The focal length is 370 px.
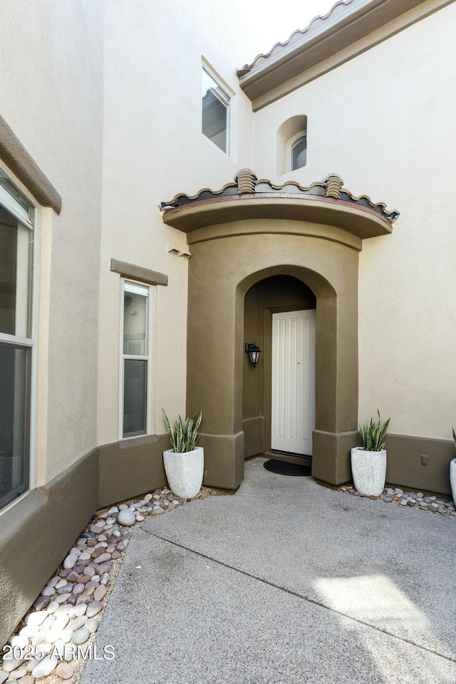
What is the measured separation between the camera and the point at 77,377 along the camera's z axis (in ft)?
11.2

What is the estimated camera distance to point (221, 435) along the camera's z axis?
481 centimetres

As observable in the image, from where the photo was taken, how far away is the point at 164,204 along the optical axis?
484cm

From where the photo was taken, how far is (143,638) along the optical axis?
224 centimetres

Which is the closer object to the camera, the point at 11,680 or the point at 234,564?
the point at 11,680

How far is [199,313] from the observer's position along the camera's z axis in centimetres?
509

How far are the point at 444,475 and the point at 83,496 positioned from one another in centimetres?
415

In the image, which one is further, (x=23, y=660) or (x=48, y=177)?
(x=48, y=177)

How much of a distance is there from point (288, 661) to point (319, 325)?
12.7 feet

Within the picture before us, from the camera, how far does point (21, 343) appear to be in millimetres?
2535

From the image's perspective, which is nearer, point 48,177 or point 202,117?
point 48,177

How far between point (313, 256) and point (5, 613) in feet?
14.9

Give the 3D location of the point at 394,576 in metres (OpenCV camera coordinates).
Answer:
(1.31, 1.84, 2.93)

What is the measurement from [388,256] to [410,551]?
3614 millimetres

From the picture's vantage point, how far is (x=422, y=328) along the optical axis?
482cm

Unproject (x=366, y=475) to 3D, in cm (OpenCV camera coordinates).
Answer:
(174, 168, 469)

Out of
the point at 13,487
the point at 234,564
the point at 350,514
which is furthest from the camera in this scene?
the point at 350,514

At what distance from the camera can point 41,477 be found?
2.74m

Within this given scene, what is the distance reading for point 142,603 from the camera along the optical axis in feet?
8.41

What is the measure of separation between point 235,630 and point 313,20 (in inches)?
304

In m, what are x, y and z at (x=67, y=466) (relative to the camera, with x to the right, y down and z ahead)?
(-1.37, 1.06, 3.18)

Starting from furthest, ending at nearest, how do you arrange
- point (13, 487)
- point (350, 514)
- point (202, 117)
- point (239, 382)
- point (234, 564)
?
point (202, 117), point (239, 382), point (350, 514), point (234, 564), point (13, 487)

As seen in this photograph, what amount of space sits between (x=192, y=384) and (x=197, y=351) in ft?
1.51
